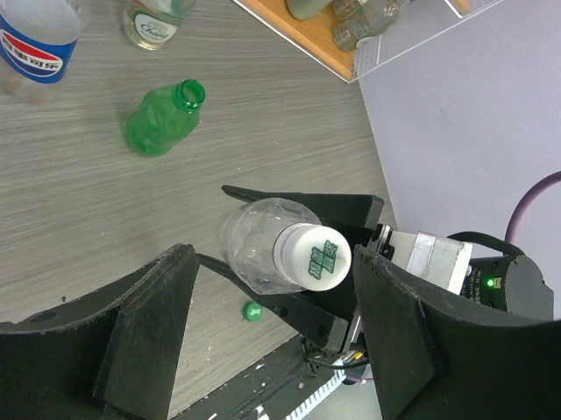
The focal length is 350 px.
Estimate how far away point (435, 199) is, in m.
0.751
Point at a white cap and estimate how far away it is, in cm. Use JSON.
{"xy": [316, 257], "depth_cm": 15.7}
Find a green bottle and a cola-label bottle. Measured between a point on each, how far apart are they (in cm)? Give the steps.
Green bottle: pixel (159, 127), depth ~ 37.3 cm
Cola-label bottle: pixel (39, 44), depth ~ 27.7 cm
Difference in the image plane ~ 7.8 cm
Depth difference = 37.3 - 27.7 = 9.6 cm
Distance = sqrt(difference in the image plane**2 + depth difference**2) = sqrt(7.8**2 + 9.6**2) = 12.4 cm
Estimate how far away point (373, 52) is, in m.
0.692
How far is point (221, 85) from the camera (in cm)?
54.1
